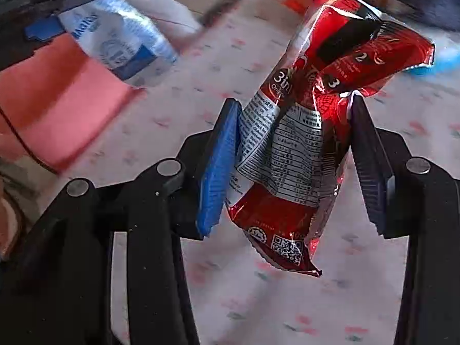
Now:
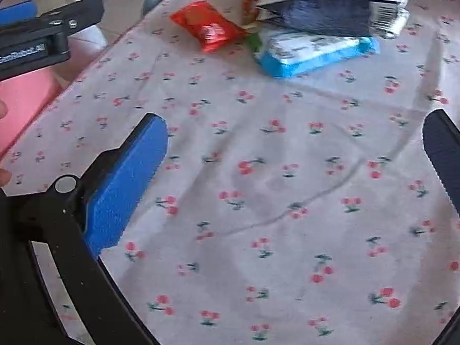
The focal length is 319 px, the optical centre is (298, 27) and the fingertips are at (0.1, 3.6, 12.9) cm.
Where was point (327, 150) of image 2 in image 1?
out of view
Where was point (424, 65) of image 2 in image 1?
out of view
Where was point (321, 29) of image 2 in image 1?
out of view
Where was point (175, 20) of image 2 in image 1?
[289, 6]
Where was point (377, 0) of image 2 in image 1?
out of view
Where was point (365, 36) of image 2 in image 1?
out of view
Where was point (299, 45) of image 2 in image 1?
[436, 41]
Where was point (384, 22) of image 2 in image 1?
out of view
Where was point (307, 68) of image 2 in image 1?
[445, 67]
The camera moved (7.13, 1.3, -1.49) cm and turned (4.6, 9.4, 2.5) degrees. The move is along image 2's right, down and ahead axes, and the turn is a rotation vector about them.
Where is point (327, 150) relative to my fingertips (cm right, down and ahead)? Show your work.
Match in image 1: out of view, so can't triangulate
Depth by eye: about 20.7 cm
Right of the camera: about 2.0 cm
Down from the camera: about 8.5 cm
From the fingertips = (right, down, depth) - fingertips = (2.0, 8.5, 20.7) - (0.1, 3.6, 12.9) = (1.9, 4.9, 7.8) cm
Would closing now pinch that exact spot? no
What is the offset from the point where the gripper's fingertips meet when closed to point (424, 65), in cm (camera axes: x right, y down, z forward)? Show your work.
Match in image 1: out of view, so can't triangulate
Depth by eye: about 25.9 cm
Right of the camera: about 10.9 cm
Down from the camera: about 3.3 cm
From the fingertips = (right, down, depth) - fingertips = (10.9, 3.3, 25.9) - (0.1, 3.6, 12.9) = (10.8, -0.3, 13.0) cm
Would closing now pinch that exact spot? no
